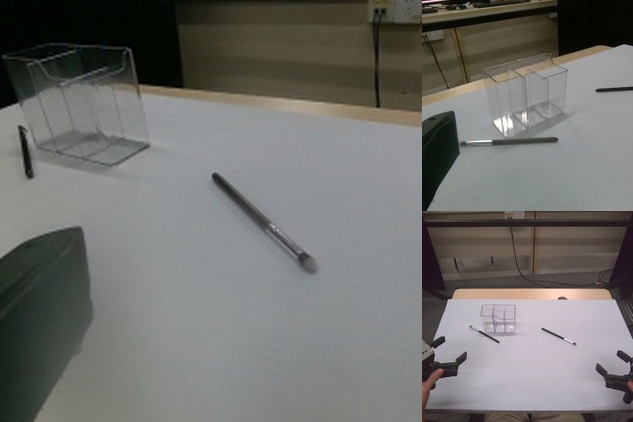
> Which is at less depth: the point at (240,144) or the point at (173,199)?
The point at (173,199).
> Which is at less depth: the box seen at (77,103) or the point at (264,205)?
The point at (264,205).
> Which is at less depth: the point at (214,54) or the point at (251,318)?
The point at (251,318).
> Which is at less depth: the point at (69,34) or the point at (39,90)?
The point at (39,90).
> Estimate the real-world distance between the point at (39,90) and the point at (69,34). Answer in centimeters.
~78.0 centimeters.
